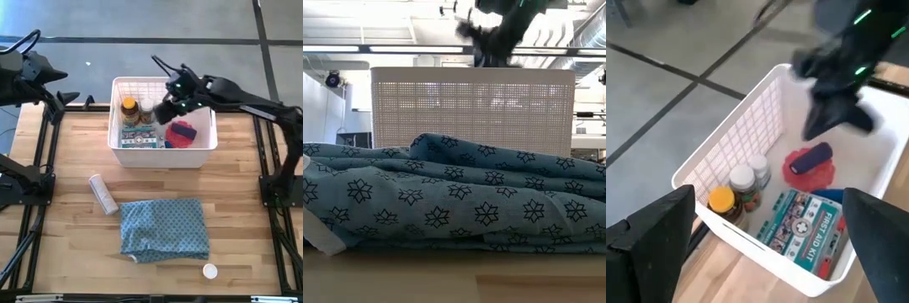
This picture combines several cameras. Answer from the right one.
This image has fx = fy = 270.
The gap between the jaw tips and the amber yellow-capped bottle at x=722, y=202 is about forty centimetres.
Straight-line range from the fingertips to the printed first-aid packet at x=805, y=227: forty-one centimetres.
